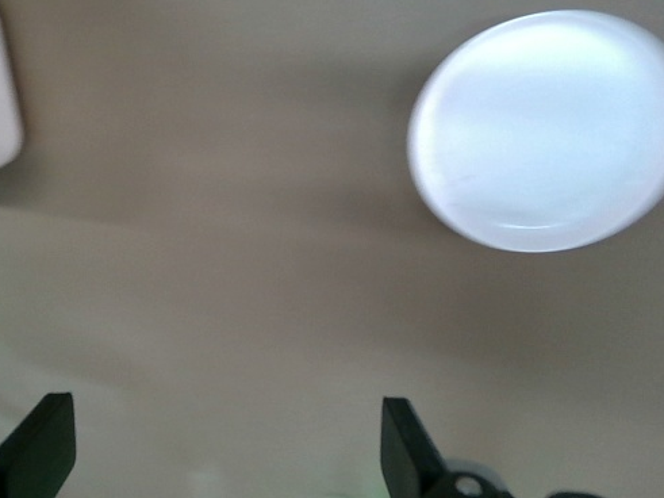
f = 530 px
Input: So is the white plate near column 551, row 131 left of the fingers, or right of them?
[A] left
[B] right
Output: [B] right
Input: vertical offset, wrist-cam image, gripper line to the white plate near column 551, row 131
[A] 3.9 inches down
[B] 3.9 inches up
Output: [B] 3.9 inches up
